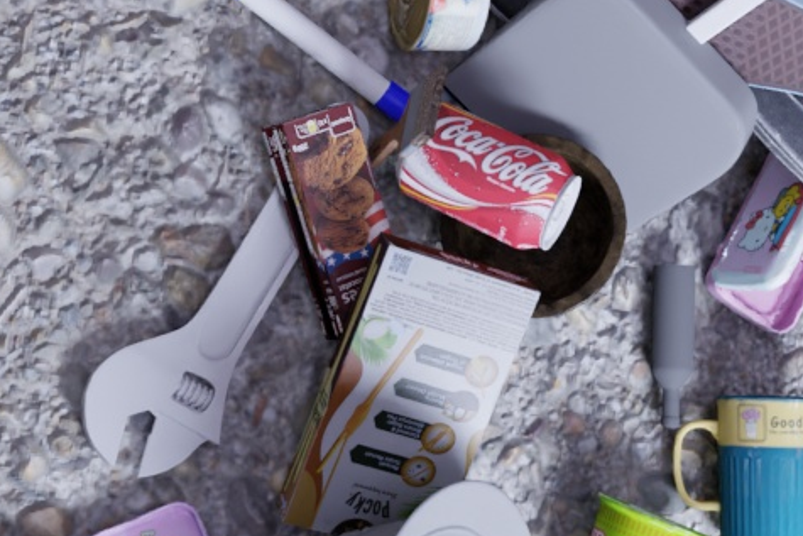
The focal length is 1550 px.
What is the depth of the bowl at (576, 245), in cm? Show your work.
Edge pixels: (465, 258), (584, 147)
Actual size across the view ≈ 10.8 cm
Size in the image = √((584 − 465)² + (258 − 147)²) = 163 px
Distance = focal length × actual size / size in the image = 1550 × 10.8 / 163 = 102.7 cm
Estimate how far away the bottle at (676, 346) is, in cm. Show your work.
Edge pixels: (672, 263), (670, 430)
Actual size across the view ≈ 11.6 cm
Size in the image = √((672 − 670)² + (430 − 263)²) = 167 px
Distance = focal length × actual size / size in the image = 1550 × 11.6 / 167 = 107.7 cm
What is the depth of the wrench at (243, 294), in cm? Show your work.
Edge pixels: (361, 115), (111, 462)
Actual size across the view ≈ 26.8 cm
Size in the image = √((361 − 111)² + (462 − 115)²) = 428 px
Distance = focal length × actual size / size in the image = 1550 × 26.8 / 428 = 97.1 cm
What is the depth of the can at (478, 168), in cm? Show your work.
Edge pixels: (404, 147), (565, 226)
Actual size across the view ≈ 11.3 cm
Size in the image = √((565 − 404)² + (226 − 147)²) = 179 px
Distance = focal length × actual size / size in the image = 1550 × 11.3 / 179 = 97.8 cm
